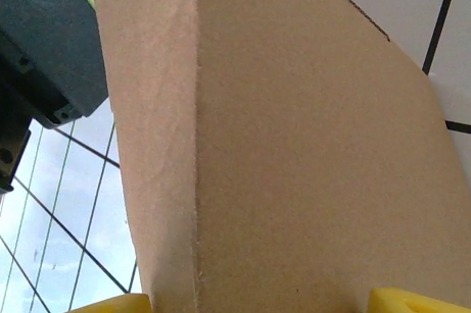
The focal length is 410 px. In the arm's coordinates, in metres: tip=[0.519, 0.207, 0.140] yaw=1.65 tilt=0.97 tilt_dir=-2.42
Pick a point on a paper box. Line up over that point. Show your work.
Paper box: pixel (280, 169)
Where the gripper would land: (257, 310)
Gap right in the picture ~ 0.016 m
Gap up in the picture ~ 0.029 m
Picture right, in the arm's axes = (cos(yaw), sin(yaw)) = (cos(1.65), sin(1.65)) = (-0.079, 0.997)
Picture up, in the arm's axes = (-sin(yaw), cos(yaw)) = (-0.997, -0.079)
Move = gap right * picture right + gap up * picture up = 0.016 * (-0.079, 0.997) + 0.029 * (-0.997, -0.079) = (-0.030, 0.014) m
Target = tip + move = (0.519, 0.207) + (-0.030, 0.014) = (0.489, 0.221) m
Distance to move = sqrt((-0.030)**2 + 0.014**2) = 0.033 m
Lined up before moving (within 0.02 m)? 0.033 >= 0.02, so no
